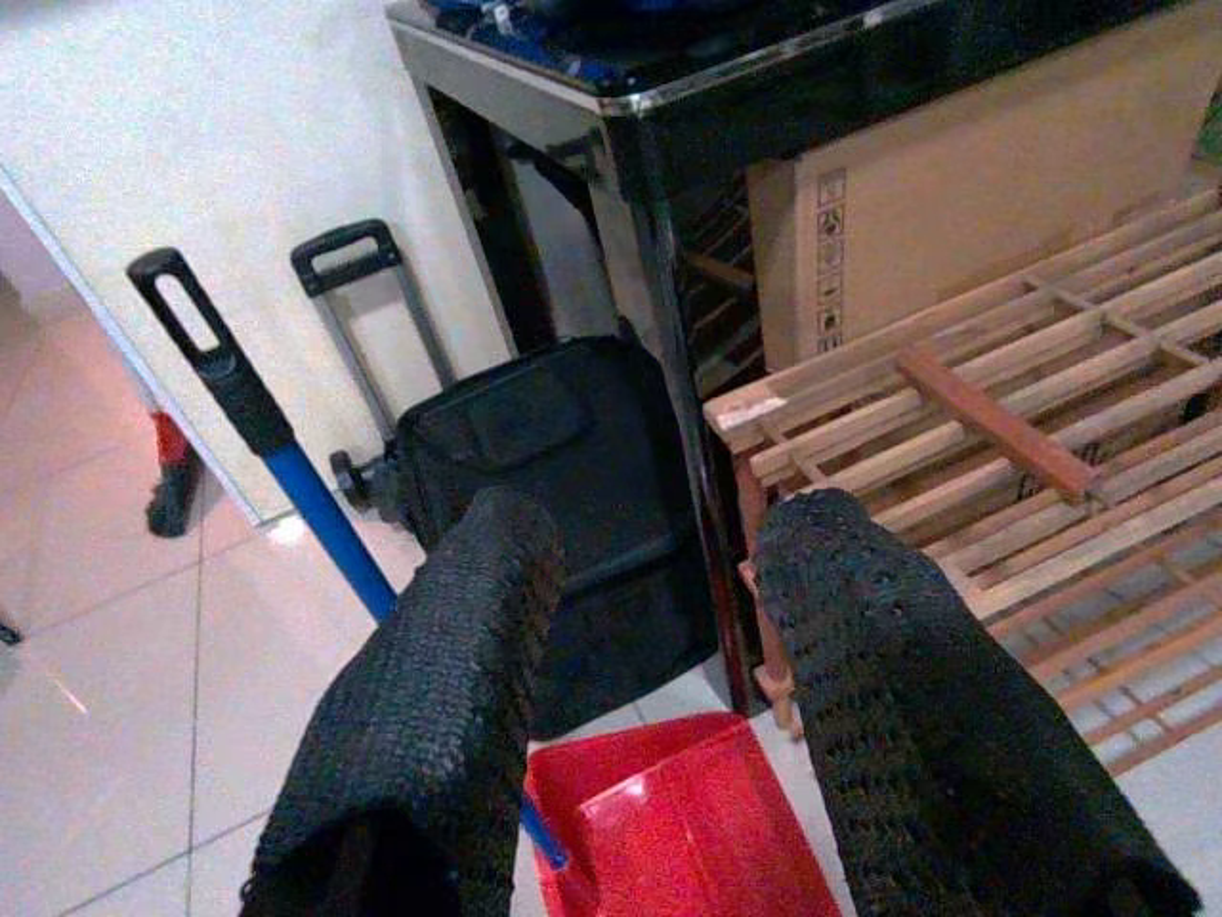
Input: In the camera view, does sliding the trolley handle toward the dustpan mean moving it right or left?
1) left
2) right
Output: 2
Input: Placing a thin print of this photo face up on a lightbox and looking down, which side would the trolley handle appear on: left or right?
1) left
2) right
Output: 1
Input: Taking image rows numbered from the bottom, is the row of the dustpan minus the row of the trolley handle negative or positive?
1) negative
2) positive
Output: 1
Input: Printing this photo line by line beginning at the top, would the dustpan start printing earlier than the trolley handle?
1) no
2) yes
Output: 1
